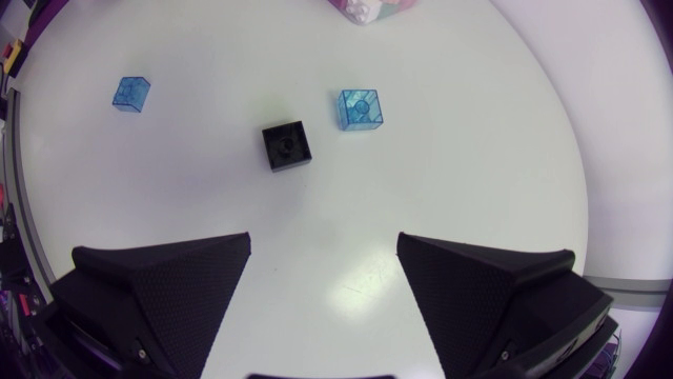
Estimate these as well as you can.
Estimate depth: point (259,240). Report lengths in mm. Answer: around 187mm
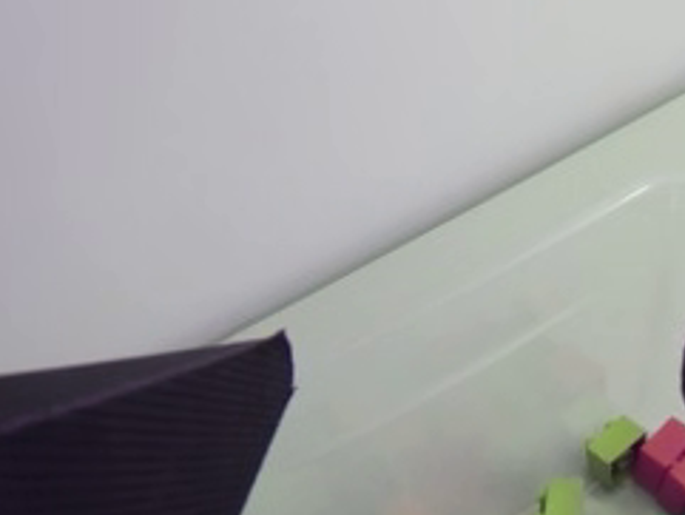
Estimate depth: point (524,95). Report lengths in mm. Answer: around 529mm
